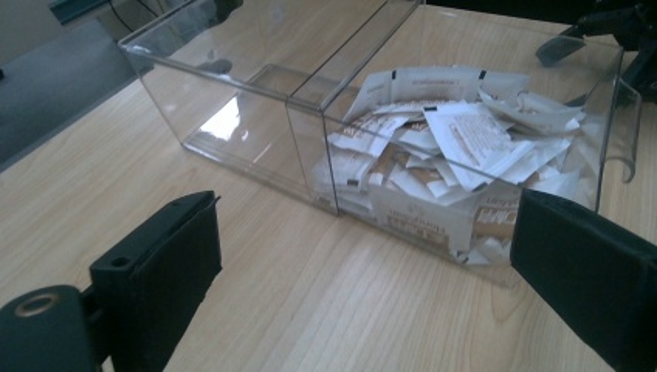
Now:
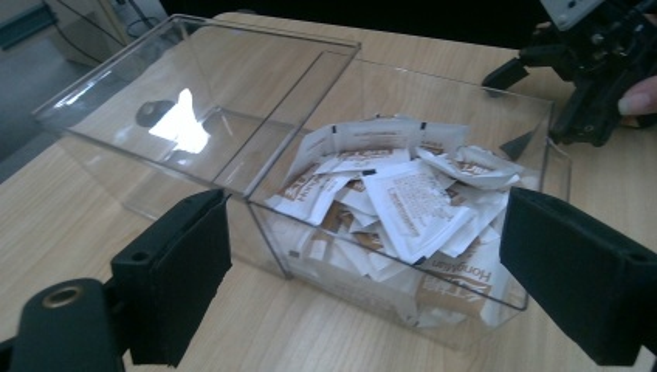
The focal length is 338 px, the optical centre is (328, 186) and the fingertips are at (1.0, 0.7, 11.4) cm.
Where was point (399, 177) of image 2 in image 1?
[460, 115]
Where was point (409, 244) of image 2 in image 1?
[470, 172]
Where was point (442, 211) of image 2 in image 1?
[502, 145]
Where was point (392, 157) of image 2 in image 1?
[450, 103]
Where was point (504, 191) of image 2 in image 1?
[562, 137]
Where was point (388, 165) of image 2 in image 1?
[448, 105]
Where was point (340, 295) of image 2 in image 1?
[390, 230]
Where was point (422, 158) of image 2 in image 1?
[482, 101]
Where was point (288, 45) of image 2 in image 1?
[347, 7]
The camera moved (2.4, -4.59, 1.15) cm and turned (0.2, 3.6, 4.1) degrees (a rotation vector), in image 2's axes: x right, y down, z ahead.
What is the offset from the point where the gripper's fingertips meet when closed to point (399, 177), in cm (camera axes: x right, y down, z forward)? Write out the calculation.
In image 1: (460, 115)
Lens distortion: small
Corrected for the turn = (460, 115) rotated by (-0.2, -3.6, -4.1) degrees = (431, 109)
Disparity in y = 109 - 177 = -68 px
Pixels from centre = 109 - 186 = -77 px
Depth = (focal length * move down - pixels from centre * move ahead) / disparity = (338 * (-4.59) - (-77) * 1.15) / (-68) = (-1551.42 - (-88.55)) / (-68) = -1462.87 / (-68) = 21.5 cm
Right of the camera = (x - centre x) * depth / focal length = (399 - 328) * 21.5 / 338 = 4.5 cm
Down from the camera = (y - centre y) * depth / focal length = (177 - 186) * 21.5 / 338 = -0.6 cm
From the fingertips = (right, down, depth) - fingertips = (4.5, -0.6, 21.5) - (1.0, 0.7, 11.4) = (3.5, -1.3, 10.1) cm
Between the fingers? no
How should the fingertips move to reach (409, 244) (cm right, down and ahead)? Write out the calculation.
In image 1: (470, 172)
Lens distortion: small
Corrected for the turn = (470, 172) rotated by (-0.2, -3.6, -4.1) degrees = (444, 164)
Disparity in y = 164 - 244 = -80 px
Pixels from centre = 164 - 186 = -22 px
Depth = (focal length * move down - pixels from centre * move ahead) / disparity = (338 * (-4.59) - (-22) * 1.15) / (-80) = (-1551.42 - (-25.3)) / (-80) = -1526.12 / (-80) = 19.1 cm
Right of the camera = (x - centre x) * depth / focal length = (409 - 328) * 19.1 / 338 = 4.6 cm
Down from the camera = (y - centre y) * depth / focal length = (244 - 186) * 19.1 / 338 = 3.3 cm
From the fingertips = (right, down, depth) - fingertips = (4.6, 3.3, 19.1) - (1.0, 0.7, 11.4) = (3.6, 2.6, 7.7) cm
Between the fingers? no
